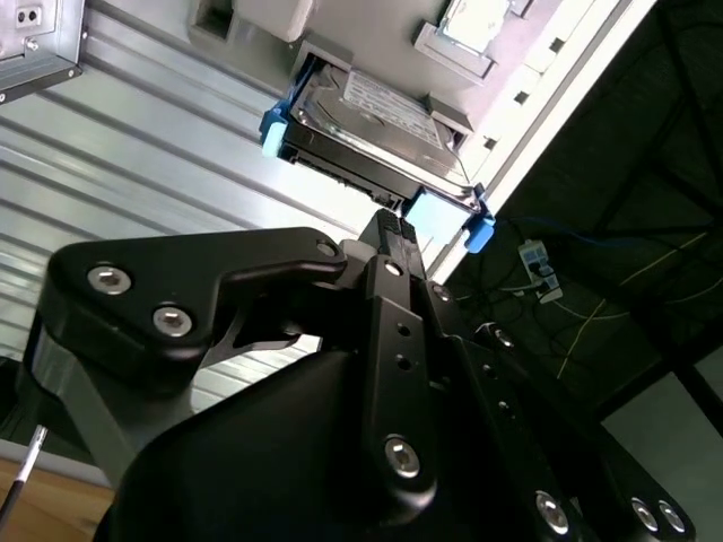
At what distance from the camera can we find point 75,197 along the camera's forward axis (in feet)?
1.288

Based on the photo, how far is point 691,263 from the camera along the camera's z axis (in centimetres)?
135.2

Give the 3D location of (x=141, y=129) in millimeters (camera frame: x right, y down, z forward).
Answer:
(-175, -112, 356)

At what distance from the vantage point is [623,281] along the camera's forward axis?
1401mm

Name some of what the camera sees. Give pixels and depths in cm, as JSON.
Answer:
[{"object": "grey holder", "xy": [327, 50], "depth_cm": 28.1}, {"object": "disk", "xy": [379, 119], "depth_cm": 23.4}]

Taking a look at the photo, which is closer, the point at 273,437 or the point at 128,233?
the point at 273,437

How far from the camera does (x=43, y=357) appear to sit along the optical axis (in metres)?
0.075

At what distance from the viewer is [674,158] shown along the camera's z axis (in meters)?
1.167

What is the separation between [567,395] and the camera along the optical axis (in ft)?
0.352

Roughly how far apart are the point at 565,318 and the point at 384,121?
4.767 feet

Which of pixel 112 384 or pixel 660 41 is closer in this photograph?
pixel 112 384

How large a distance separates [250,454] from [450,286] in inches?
56.09

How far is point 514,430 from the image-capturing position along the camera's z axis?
0.080 m

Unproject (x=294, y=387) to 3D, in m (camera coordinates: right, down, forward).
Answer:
(-0.011, 0.021, 0.077)

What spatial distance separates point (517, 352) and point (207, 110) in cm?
31.5

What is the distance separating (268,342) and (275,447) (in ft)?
0.139

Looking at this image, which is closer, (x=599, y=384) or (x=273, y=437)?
(x=273, y=437)

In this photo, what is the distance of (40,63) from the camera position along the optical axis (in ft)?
0.967
